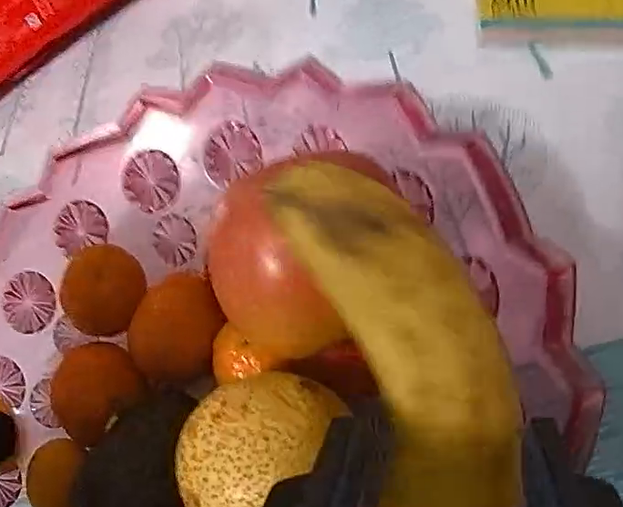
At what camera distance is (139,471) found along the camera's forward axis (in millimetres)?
180

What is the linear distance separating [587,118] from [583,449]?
7.20 inches

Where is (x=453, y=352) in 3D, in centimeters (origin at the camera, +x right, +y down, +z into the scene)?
(3.2, 2.3, 12.3)

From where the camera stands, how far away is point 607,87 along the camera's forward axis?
249mm

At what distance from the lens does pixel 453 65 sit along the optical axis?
286 mm

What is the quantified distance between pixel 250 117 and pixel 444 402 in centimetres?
15.7

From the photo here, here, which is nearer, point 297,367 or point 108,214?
point 297,367

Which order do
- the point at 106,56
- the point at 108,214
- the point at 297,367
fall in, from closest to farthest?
1. the point at 297,367
2. the point at 108,214
3. the point at 106,56

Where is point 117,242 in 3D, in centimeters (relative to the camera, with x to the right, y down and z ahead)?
(-9.4, -0.6, 25.7)

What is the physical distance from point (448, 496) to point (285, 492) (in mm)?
44

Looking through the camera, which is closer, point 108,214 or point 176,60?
point 108,214

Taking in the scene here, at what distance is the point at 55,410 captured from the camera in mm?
212

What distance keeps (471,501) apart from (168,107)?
20.2 centimetres

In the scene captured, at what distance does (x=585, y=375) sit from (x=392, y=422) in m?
0.053

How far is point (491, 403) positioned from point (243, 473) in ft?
0.218

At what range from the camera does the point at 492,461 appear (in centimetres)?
11.9

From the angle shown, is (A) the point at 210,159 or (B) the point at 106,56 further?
(B) the point at 106,56

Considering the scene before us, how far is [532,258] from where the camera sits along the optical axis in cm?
15.3

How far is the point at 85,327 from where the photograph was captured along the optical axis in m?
0.228

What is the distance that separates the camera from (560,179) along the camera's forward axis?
0.766ft

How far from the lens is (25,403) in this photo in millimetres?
233

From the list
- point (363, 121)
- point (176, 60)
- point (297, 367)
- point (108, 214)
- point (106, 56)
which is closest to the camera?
point (297, 367)

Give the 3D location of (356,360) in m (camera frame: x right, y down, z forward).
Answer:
(0.014, 0.035, 0.178)
